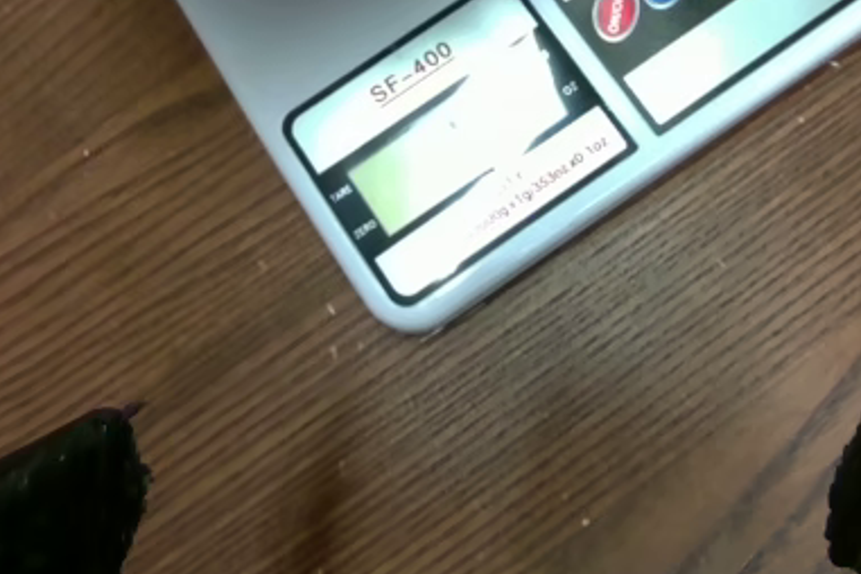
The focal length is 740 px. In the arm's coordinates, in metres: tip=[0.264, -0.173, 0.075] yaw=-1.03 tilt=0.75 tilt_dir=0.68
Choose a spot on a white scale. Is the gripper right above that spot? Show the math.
White scale: at (527, 25)
Spot straight below the gripper: (541, 434)
Gap right in the image ≈ -0.002 m
Gap up in the image ≈ 0.096 m
Image right, in the arm's axes = (cos(yaw), sin(yaw)) = (cos(-1.03), sin(-1.03)) = (0.515, -0.857)
Image up, in the arm's axes = (-sin(yaw), cos(yaw)) = (0.857, 0.515)
Move = gap right · image right + gap up · image up = -0.002 · (0.515, -0.857) + 0.096 · (0.857, 0.515) = (0.081, 0.051) m
New position = tip + move = (0.264, -0.173) + (0.081, 0.051) = (0.345, -0.122) m
Length of the move = √(0.081² + 0.051²) = 0.096 m
Lined up (within 0.02 m)? 0.096 ≥ 0.02, so no
